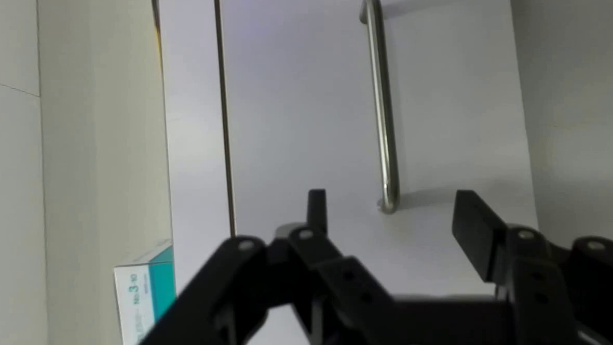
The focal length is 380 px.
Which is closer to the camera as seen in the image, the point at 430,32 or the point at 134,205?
the point at 430,32

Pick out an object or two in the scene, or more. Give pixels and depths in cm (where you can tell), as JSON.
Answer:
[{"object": "silver bar handle", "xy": [382, 105]}, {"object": "drawer", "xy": [300, 109], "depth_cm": 19.5}]

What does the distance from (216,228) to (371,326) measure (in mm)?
172

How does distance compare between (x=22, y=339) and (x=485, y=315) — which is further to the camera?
(x=22, y=339)

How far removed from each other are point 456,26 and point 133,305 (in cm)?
26.6

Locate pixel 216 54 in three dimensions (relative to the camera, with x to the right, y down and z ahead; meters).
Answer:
(-0.058, -0.076, 0.247)

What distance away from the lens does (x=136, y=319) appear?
0.870 feet

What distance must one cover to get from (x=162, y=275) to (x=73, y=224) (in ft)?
2.29

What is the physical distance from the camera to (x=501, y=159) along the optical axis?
18.2 cm

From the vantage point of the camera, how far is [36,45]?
0.87 meters

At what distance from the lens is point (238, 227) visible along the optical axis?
204mm

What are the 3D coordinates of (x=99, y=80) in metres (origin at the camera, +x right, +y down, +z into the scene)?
(-0.449, -0.200, 0.844)

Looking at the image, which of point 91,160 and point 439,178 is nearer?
point 439,178

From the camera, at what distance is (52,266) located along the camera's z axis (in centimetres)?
83.9

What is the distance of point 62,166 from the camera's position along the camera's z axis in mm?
847

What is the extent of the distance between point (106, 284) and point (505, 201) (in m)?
0.85

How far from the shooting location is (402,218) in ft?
0.62

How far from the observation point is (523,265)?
0.10 meters
